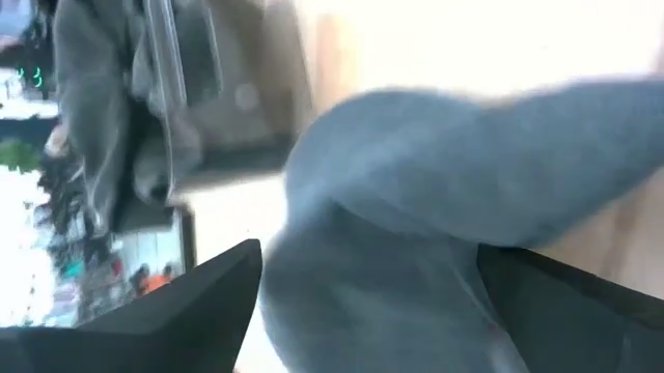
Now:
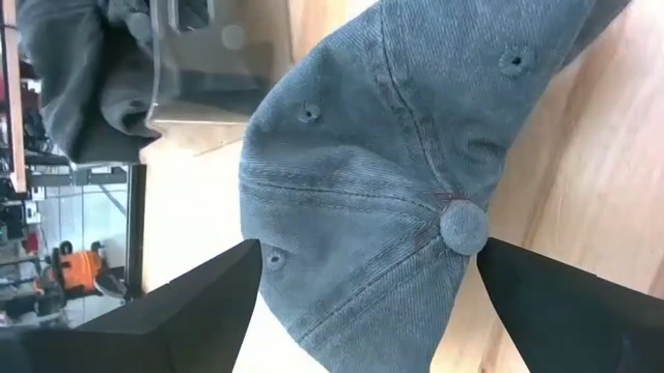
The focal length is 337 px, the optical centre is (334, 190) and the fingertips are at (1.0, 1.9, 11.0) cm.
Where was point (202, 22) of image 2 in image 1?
[212, 91]
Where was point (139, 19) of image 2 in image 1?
[155, 96]
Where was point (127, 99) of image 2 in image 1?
[154, 172]
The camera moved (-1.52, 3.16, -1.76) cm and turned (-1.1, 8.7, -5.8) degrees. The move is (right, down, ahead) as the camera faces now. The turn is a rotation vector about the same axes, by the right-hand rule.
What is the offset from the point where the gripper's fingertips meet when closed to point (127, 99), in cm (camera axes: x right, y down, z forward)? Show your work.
Match in image 1: (154, 172)
Lens distortion: small
With the camera's turn undone = (154, 172) rotated by (1.1, -8.7, 5.8) degrees = (85, 141)
Disparity in x = 85 - 127 = -42 px
Pixels from centre = 85 - 334 = -249 px
Depth = (focal length × move right - pixels from centre × move ahead) / disparity = (337 × (-1.52) - (-249) × (-1.76)) / (-42) = (-512.24 - 438.24) / (-42) = -950.48 / (-42) = 22.6 cm
Right of the camera ≈ -14.1 cm
Down from the camera ≈ -6.1 cm
From the fingertips = (right, down, depth) - fingertips = (-14.1, -6.1, 22.6) - (1.0, 1.9, 11.0) = (-15.1, -8.0, 11.6) cm
If I closed now, would that point be between the fingertips? no
